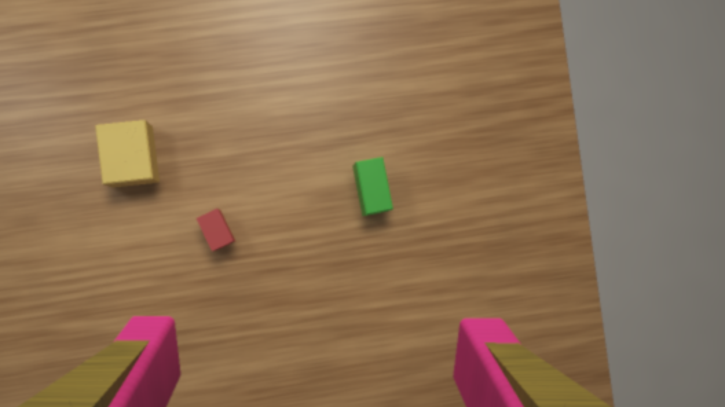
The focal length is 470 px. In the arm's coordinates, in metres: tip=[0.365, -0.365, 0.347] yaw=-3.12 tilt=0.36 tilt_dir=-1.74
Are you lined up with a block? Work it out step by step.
Block: at (215, 230)
Where the gripper would land: (292, 273)
Offset right in the image ~ -0.068 m
Offset up in the image ~ 0.038 m
Image right, in the arm's axes = (cos(yaw), sin(yaw)) = (cos(-3.12), sin(-3.12)) = (-1.000, -0.022)
Image up, in the arm's axes = (-sin(yaw), cos(yaw)) = (0.022, -1.000)
Move = offset right * image right + offset up * image up = -0.068 * (-1.000, -0.022) + 0.038 * (0.022, -1.000) = (0.069, -0.037) m
Goal = tip + move = (0.365, -0.365) + (0.069, -0.037) = (0.434, -0.402) m
Length of the move = sqrt(0.069**2 + (-0.037)**2) = 0.078 m
Lined up (within 0.02 m)? 0.078 >= 0.02, so no
